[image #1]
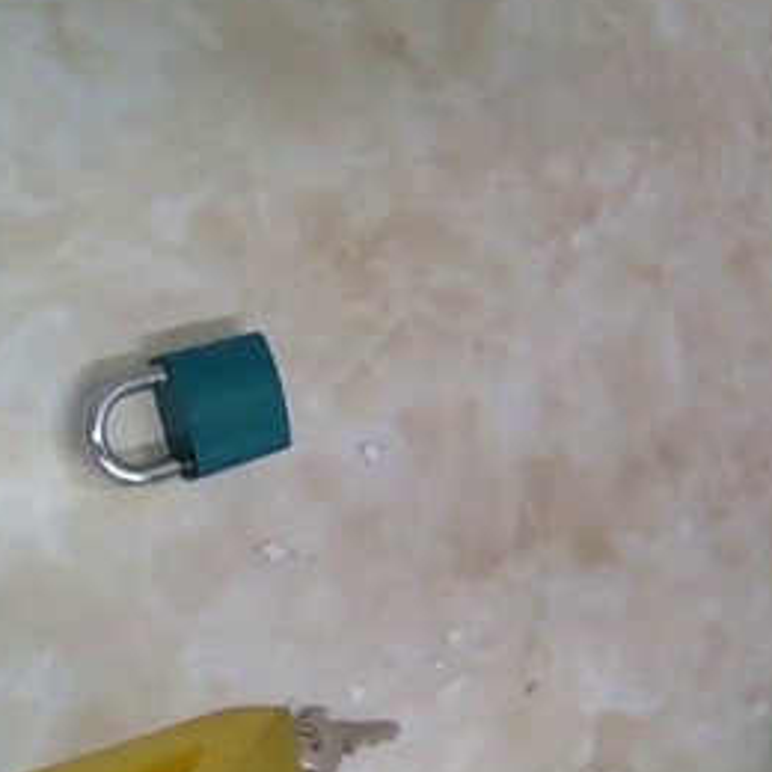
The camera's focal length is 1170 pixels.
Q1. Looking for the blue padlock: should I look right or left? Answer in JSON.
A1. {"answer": "left"}

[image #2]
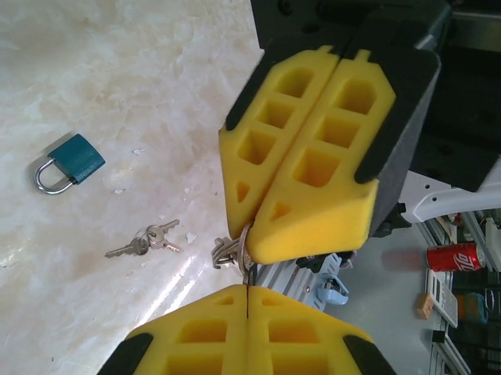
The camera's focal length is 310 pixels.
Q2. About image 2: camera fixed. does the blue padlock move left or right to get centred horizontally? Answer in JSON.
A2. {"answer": "right"}

